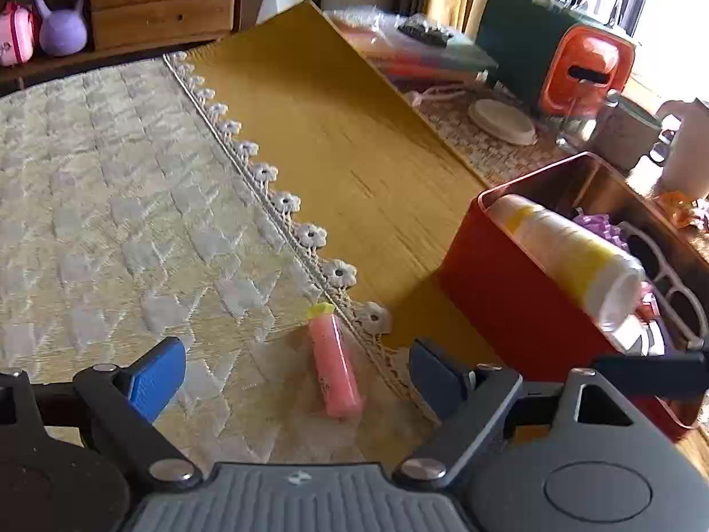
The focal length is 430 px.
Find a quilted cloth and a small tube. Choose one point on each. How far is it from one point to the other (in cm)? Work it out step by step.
Quilted cloth: pixel (45, 214), depth ~ 26.3 cm
Small tube: pixel (334, 367), depth ~ 19.7 cm
Offset in the image plane ~ 20.9 cm
Depth offset = 26.3 - 19.7 = 6.6 cm
Straight-line distance = sqrt(offset in the image plane**2 + depth offset**2) = sqrt(20.9**2 + 6.6**2) = 21.9 cm
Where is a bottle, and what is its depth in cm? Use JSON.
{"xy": [572, 255], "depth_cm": 18.4}
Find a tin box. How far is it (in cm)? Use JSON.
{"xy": [521, 312], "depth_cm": 20.4}
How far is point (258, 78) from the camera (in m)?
0.427
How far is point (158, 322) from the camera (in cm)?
21.8
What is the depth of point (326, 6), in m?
1.538
